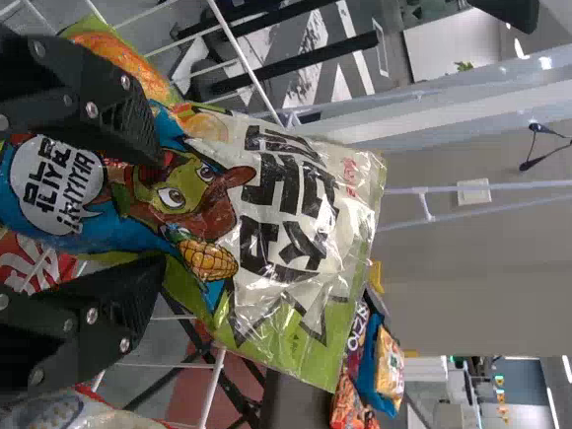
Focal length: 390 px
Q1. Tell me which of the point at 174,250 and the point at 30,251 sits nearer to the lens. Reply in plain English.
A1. The point at 174,250 is nearer the lens.

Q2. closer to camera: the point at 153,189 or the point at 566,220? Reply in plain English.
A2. It's the point at 153,189.

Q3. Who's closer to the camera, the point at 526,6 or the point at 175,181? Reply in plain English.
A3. The point at 175,181, I think.

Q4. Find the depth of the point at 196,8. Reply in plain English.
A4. 199.5 centimeters from the camera.

